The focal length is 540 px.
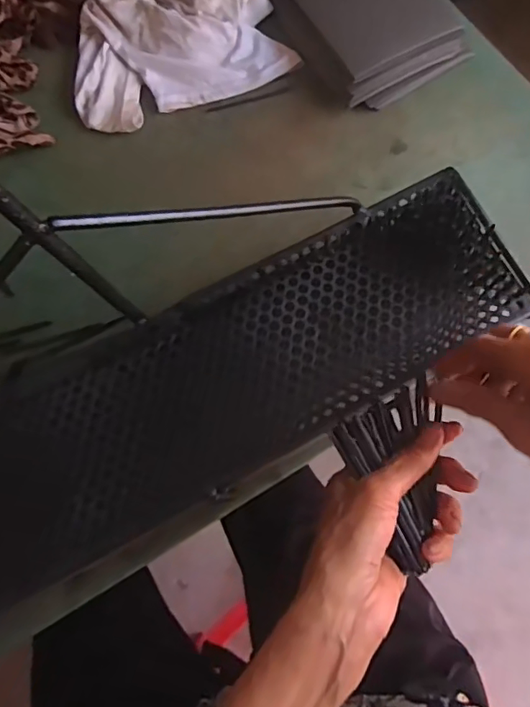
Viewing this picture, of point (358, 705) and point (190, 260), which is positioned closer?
point (358, 705)

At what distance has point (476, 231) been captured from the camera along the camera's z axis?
1.378ft

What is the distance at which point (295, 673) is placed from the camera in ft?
0.99

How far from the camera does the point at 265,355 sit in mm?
441

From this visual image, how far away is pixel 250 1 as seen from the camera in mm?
581

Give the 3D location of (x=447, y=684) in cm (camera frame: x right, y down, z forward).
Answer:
(14.7, 25.7, 45.5)

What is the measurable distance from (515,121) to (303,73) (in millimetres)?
252

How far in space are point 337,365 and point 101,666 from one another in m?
0.40

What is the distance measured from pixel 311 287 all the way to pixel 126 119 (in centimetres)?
31.2

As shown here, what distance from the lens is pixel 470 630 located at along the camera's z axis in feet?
3.31

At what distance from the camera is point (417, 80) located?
0.56 metres

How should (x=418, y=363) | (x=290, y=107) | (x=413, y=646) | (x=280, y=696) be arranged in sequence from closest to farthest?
(x=280, y=696) < (x=418, y=363) < (x=413, y=646) < (x=290, y=107)

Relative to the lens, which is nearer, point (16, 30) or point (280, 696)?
point (280, 696)

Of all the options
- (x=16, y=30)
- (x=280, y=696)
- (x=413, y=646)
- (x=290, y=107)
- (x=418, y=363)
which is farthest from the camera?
(x=16, y=30)

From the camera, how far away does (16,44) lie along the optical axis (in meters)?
0.62

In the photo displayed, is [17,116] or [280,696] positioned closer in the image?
[280,696]

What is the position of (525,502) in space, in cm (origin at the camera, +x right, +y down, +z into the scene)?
(48.6, 27.0, 100.5)

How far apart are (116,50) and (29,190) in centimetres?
19.0

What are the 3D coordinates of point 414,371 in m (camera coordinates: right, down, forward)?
(0.120, 0.012, 0.425)

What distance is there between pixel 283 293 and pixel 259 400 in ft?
0.29

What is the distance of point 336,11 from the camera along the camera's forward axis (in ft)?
1.90

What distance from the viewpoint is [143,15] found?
0.59 metres

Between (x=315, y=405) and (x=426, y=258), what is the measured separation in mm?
152
